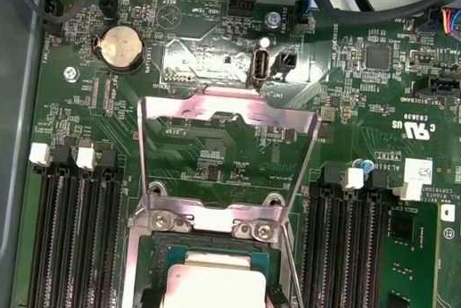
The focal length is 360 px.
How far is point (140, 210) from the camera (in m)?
0.162
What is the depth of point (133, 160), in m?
0.167
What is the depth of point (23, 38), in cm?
15.9
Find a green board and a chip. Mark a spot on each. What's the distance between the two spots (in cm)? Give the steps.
Green board: at (358, 72), depth: about 16.9 cm
Chip: at (376, 54), depth: about 16.9 cm
Gap in the image plane: about 1.3 cm
Depth gap = 16.9 - 16.9 = 0.0 cm
Distance = sqrt(gap in the image plane^2 + depth gap^2) = sqrt(1.3^2 + 0.0^2) = 1.3 cm
